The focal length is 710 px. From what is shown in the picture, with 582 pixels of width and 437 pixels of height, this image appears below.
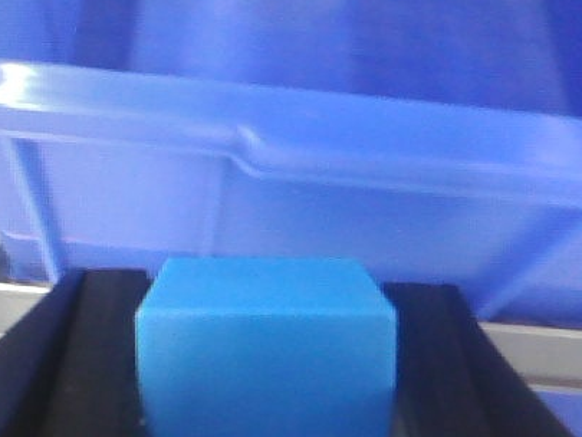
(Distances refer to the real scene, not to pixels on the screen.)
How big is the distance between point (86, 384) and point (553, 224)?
0.20 m

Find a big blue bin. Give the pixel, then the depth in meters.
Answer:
(275, 35), 0.431 meters

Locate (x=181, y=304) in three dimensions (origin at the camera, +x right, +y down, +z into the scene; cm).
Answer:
(-1.5, 1.2, 9.5)

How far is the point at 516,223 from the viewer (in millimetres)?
249

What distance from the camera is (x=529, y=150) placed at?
0.21 meters

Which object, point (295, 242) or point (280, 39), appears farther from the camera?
point (280, 39)

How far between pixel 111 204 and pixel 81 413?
0.18 meters

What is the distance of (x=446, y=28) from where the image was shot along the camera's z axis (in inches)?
18.04

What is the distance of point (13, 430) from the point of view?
77mm

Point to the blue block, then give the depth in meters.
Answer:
(266,380), 0.095 meters

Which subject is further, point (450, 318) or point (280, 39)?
point (280, 39)

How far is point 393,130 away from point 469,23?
289 mm

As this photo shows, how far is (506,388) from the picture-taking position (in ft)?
0.31

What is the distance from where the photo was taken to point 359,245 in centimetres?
27.2

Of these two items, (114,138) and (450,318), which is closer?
(450,318)

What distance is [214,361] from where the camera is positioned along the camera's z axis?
9.4 centimetres

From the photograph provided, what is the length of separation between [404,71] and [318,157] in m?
0.25

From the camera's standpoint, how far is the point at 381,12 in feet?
1.49

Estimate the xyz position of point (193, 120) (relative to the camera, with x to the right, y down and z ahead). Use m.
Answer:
(-0.028, -0.028, 0.199)
